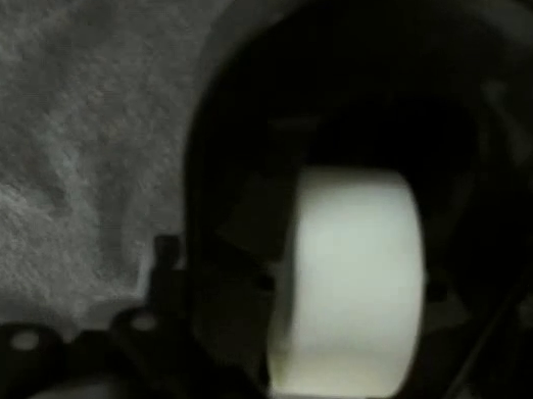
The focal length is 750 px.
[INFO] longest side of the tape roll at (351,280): 3.9 centimetres
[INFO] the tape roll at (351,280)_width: 2.3 centimetres
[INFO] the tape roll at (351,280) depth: 11.6 centimetres
